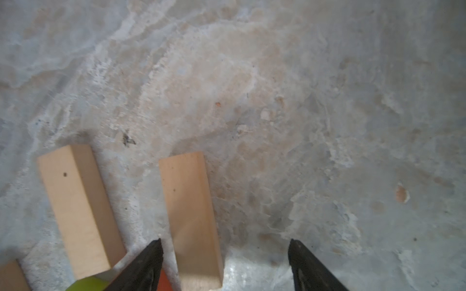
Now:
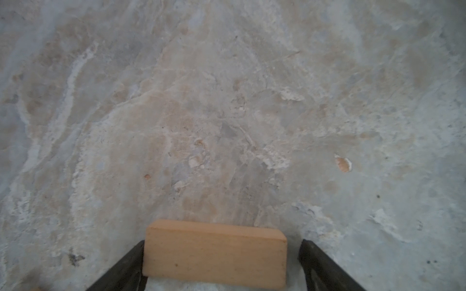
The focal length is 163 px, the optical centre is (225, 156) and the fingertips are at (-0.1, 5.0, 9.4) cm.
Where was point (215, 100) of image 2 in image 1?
[315, 67]
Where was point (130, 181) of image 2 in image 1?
[201, 99]
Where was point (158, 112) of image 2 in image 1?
[256, 48]
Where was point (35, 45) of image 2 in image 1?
out of view
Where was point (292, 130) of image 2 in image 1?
[372, 137]
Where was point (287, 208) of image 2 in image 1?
[327, 202]
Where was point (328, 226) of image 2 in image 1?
[354, 236]
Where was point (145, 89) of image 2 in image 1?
[254, 18]
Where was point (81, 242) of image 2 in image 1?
[138, 129]
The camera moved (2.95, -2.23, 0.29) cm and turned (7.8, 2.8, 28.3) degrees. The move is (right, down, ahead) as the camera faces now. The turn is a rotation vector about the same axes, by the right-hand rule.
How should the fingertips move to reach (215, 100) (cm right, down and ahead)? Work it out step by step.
In image 1: (315, 67)
Lens distortion: small
With the camera's turn undone = (315, 67) rotated by (-7.8, -2.8, -28.3) degrees = (256, 68)
Disparity in x = 256 - 215 = 41 px
Pixels from centre = 256 - 225 = 31 px
Depth = (focal length × move right - pixels from centre × move ahead) / disparity = (163 × 2.95 - 31 × 0.29) / 41 = (480.85 - 8.99) / 41 = 471.86 / 41 = 11.5 cm
Right of the camera ≈ -0.7 cm
Down from the camera ≈ -3.7 cm
Offset = (right, down, depth) - fingertips = (-0.7, -3.7, 11.5) - (-0.1, 5.0, 9.4) = (-0.6, -8.7, 2.1) cm
Between the fingers? no
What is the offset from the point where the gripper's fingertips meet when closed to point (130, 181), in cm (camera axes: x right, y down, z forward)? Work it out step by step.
In image 1: (201, 99)
Lens distortion: small
With the camera's turn undone = (201, 99) rotated by (-7.8, -2.8, -28.3) degrees = (175, 141)
Disparity in x = 175 - 130 = 45 px
Pixels from centre = 175 - 225 = -50 px
Depth = (focal length × move right - pixels from centre × move ahead) / disparity = (163 × 2.95 - (-50) × 0.29) / 45 = (480.85 - (-14.5)) / 45 = 495.35 / 45 = 11.0 cm
Right of the camera ≈ -6.4 cm
Down from the camera ≈ 1.5 cm
Offset = (right, down, depth) - fingertips = (-6.4, 1.5, 11.0) - (-0.1, 5.0, 9.4) = (-6.3, -3.5, 1.6) cm
Between the fingers? no
